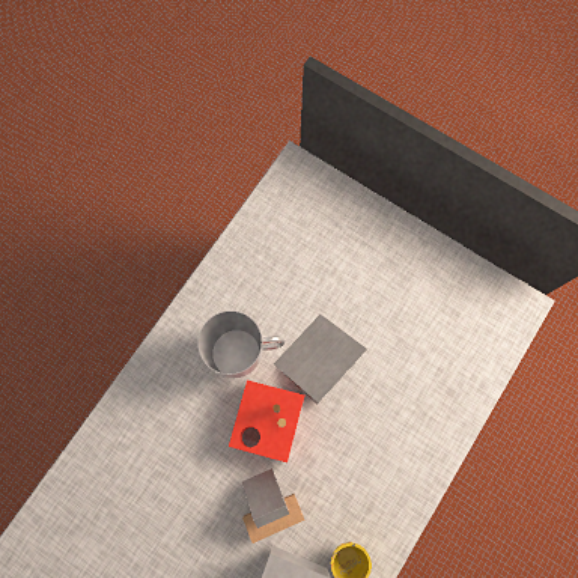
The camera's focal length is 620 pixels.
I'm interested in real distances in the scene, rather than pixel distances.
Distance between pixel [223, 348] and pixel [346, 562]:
15.7 inches
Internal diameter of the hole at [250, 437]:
1.3 inches
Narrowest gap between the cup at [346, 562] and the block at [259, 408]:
5.8 inches
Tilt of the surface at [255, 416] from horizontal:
0°
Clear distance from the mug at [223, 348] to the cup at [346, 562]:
11.7 inches
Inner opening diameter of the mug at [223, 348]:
3.8 inches
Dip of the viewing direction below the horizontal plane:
76°
